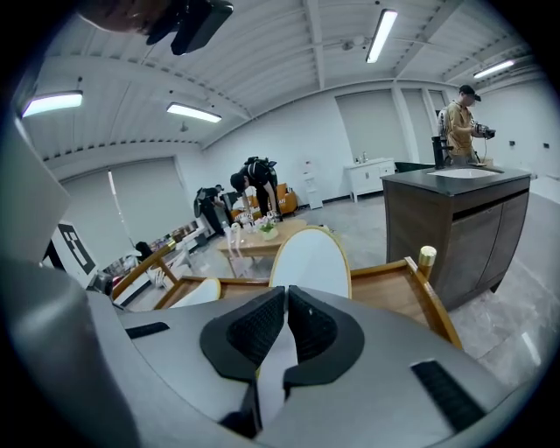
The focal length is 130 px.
From the camera's viewpoint, is the point at <258, 210> closer in than the point at <266, 255>?
No.
From the camera's viewpoint, is the point at <352, 157> closer in than the point at <192, 283>?
No.
From the camera's viewpoint, is the point at <242, 164> closer in than the point at <263, 114>?
No.
Quick one: depth of the point at <321, 108>? [metres]
Approx. 2.40 metres.
Using depth, how far is the point at <242, 164> from the point at <352, 157>? [metres]
Approx. 2.80 metres.
How long would a straight line from the point at <258, 210> to the point at <192, 283> be? [metres]
Approx. 2.89 metres.
